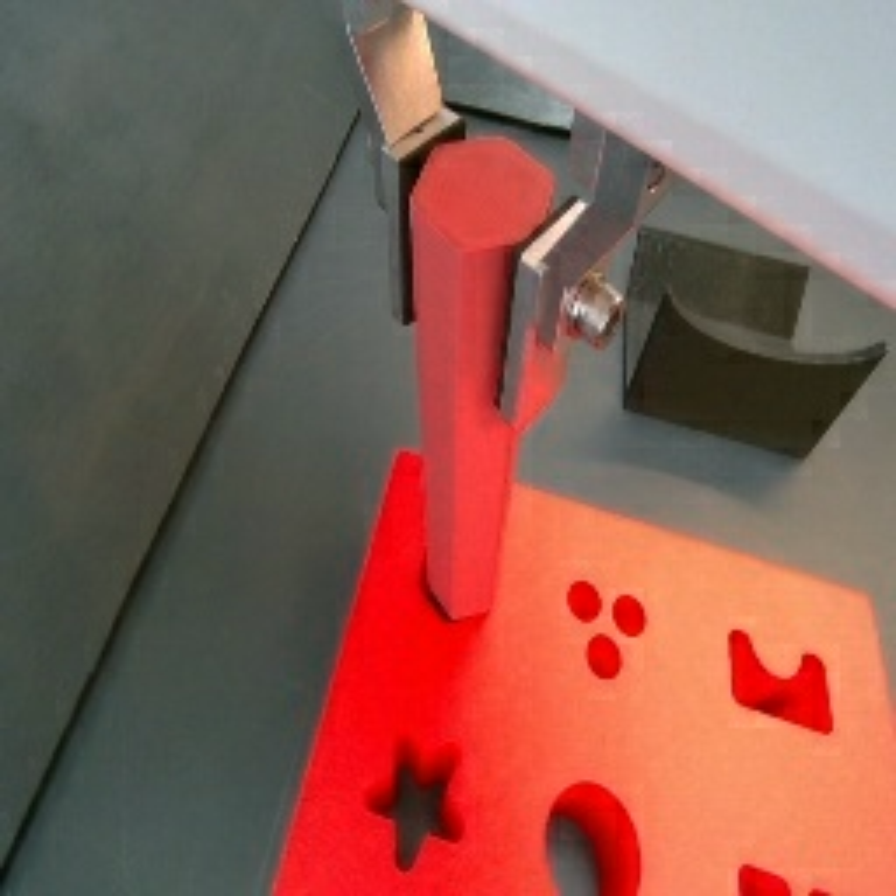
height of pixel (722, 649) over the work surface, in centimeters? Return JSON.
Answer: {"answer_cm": 4.9}
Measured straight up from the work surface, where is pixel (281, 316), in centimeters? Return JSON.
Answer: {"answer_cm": 0.0}
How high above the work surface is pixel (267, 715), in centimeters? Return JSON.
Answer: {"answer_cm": 0.0}
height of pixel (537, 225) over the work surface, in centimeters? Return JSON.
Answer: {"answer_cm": 20.2}
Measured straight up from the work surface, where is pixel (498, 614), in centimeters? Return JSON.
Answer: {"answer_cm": 4.9}
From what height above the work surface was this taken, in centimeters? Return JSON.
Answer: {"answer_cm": 27.1}
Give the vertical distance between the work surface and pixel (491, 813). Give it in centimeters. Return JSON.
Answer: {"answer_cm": 5.0}
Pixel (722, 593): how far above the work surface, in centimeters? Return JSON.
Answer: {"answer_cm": 4.9}
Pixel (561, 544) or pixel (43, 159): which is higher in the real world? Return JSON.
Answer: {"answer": "pixel (43, 159)"}
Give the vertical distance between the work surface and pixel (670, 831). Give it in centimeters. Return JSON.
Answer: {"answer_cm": 5.0}
